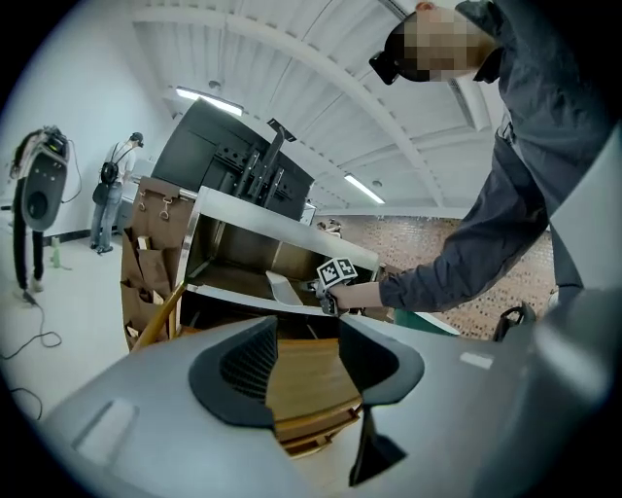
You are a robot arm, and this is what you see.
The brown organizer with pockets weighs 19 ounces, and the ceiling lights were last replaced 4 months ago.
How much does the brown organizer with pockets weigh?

19 ounces

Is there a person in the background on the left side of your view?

Yes, there is.

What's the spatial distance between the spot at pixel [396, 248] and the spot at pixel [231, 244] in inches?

approx. 140.5 inches

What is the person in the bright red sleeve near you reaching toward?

The sleeve of the person near you is dark grey or navy, not bright red, and they are reaching toward the open metal-framed compartment.

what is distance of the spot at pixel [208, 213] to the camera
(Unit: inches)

approx. 14.7 inches

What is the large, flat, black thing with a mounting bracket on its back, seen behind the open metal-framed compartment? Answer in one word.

Monitor

